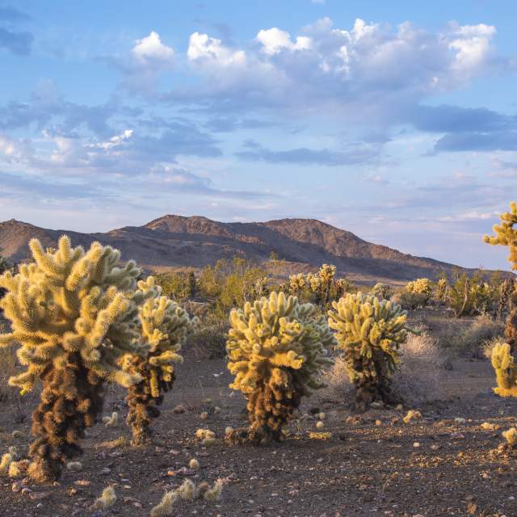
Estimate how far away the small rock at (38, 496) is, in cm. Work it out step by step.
Edges: (28, 495), (47, 495)
Real size ~ 19.2 cm
Size in the image = 47 - 28 = 19 px
Focal length ~ 590 px
Distance = focal length * real size / size in the image = 590 * 19.2 / 19 = 596.2 cm
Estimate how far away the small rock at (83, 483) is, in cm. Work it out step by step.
Edges: (73, 483), (90, 483)
Real size ~ 18.2 cm
Size in the image = 90 - 73 = 17 px
Distance = focal length * real size / size in the image = 590 * 18.2 / 17 = 631.6 cm
